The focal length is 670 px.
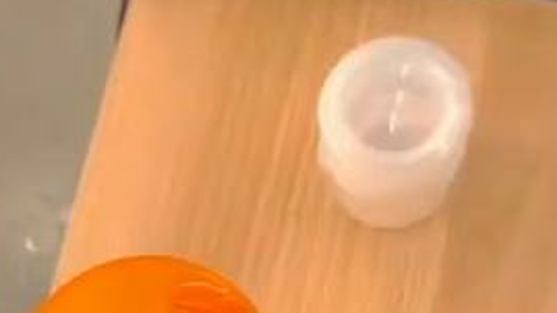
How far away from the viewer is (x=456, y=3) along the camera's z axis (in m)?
0.21

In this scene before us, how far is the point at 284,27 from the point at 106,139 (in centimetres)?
6.6

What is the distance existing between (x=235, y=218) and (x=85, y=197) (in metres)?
0.05

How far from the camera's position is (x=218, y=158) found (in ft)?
0.68

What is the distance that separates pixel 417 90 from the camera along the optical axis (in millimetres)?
141

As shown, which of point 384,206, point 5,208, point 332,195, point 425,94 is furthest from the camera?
point 5,208

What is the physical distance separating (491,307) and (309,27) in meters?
0.10

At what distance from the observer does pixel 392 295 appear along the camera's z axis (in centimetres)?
19.0

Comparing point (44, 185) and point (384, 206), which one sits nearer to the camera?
point (384, 206)

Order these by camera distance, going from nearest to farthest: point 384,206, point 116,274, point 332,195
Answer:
1. point 116,274
2. point 384,206
3. point 332,195

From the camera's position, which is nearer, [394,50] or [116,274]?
[116,274]

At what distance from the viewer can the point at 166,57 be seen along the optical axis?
0.22m

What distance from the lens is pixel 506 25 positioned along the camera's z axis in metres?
0.20

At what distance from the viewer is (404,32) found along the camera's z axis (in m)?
0.21

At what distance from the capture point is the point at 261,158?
0.20 meters

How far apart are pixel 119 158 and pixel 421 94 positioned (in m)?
0.11

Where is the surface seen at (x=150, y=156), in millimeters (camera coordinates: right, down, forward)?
(-41, 0, 210)

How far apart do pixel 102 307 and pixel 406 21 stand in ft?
0.45

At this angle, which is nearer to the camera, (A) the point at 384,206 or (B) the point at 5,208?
(A) the point at 384,206

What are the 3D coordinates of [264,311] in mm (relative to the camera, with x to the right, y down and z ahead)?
(-4, 45, 193)

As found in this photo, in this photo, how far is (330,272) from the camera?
194mm

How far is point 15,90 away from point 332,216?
126.2 centimetres

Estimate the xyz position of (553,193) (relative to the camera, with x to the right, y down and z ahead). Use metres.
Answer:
(0.074, 0.011, 0.191)
